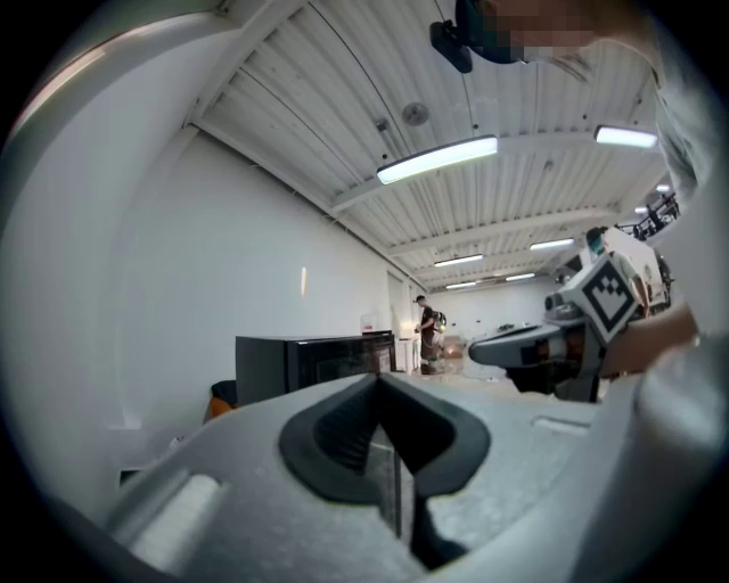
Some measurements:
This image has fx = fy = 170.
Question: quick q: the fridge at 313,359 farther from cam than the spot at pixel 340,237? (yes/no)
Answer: no

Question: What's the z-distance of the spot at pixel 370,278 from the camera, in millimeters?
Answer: about 3385 mm

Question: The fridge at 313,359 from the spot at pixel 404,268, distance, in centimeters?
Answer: about 450.7 cm

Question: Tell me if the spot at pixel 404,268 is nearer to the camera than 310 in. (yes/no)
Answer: yes

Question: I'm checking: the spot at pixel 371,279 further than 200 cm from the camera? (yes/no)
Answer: yes

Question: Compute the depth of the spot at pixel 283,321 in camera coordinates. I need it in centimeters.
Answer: about 164.7 cm

